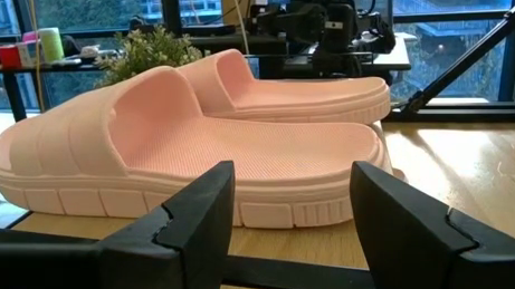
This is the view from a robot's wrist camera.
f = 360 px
find the forward offset of the potted plant from the fingertips along the gripper's axis
[cm] Digits only.
38.0

Left or right of the gripper: the potted plant?
left

